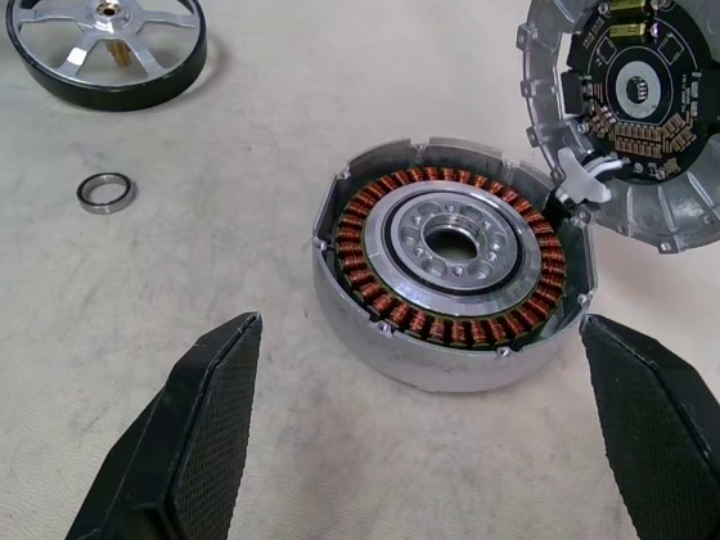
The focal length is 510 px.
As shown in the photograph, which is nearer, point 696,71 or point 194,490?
point 194,490

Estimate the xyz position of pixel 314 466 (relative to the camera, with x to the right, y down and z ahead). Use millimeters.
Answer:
(-12, 53, 137)

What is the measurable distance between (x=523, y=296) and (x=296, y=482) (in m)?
0.085

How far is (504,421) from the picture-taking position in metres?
0.150

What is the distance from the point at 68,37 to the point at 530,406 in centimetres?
26.5

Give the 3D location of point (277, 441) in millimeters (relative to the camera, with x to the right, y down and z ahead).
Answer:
(-23, 47, 141)

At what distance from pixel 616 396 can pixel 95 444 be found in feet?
0.414

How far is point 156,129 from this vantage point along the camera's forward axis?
8.80 inches

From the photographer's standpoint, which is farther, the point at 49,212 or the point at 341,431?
the point at 49,212

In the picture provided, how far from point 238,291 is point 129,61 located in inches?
5.91

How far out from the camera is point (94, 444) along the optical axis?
0.135 meters

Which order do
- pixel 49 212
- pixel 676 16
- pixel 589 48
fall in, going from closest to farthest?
pixel 676 16 → pixel 589 48 → pixel 49 212

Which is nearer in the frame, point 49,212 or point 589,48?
point 589,48

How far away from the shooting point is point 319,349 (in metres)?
0.160

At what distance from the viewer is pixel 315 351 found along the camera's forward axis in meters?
0.159

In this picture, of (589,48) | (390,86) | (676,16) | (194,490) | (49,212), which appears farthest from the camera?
(390,86)

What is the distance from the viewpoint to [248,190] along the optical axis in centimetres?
20.2

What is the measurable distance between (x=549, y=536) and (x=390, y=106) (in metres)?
0.196

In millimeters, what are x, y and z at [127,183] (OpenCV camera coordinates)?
(-90, -34, 196)

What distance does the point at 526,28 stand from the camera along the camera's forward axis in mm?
163

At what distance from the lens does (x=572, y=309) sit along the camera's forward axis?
0.159 meters

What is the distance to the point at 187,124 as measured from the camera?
228mm

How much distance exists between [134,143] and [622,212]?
0.192 meters
